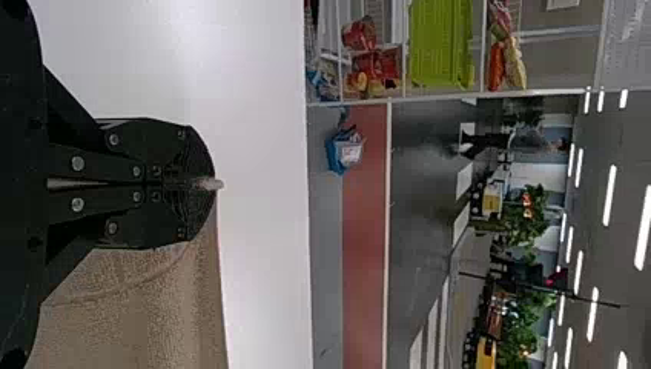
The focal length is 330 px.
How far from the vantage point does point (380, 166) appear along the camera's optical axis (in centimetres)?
287.6

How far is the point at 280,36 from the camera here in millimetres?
396

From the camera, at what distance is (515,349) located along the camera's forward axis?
8126 mm

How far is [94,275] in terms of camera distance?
23.1 cm

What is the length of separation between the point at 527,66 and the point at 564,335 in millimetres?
8552

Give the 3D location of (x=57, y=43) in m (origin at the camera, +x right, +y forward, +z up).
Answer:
(-0.172, 0.211, 0.089)

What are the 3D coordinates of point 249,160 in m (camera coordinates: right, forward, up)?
(-0.084, 0.367, 0.025)

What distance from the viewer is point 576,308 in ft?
23.53

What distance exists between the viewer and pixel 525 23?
5.302 ft

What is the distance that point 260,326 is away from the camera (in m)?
0.41

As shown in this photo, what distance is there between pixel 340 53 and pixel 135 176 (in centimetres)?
144.5

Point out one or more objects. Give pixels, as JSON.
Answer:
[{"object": "towel", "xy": [154, 306]}]

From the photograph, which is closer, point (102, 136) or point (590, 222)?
point (102, 136)

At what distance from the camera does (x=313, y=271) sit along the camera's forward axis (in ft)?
6.89

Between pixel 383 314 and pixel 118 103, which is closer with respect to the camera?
pixel 118 103

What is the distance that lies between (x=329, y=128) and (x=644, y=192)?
559.5 centimetres

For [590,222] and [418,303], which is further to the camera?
[590,222]

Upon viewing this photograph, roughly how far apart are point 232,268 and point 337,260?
2066 mm
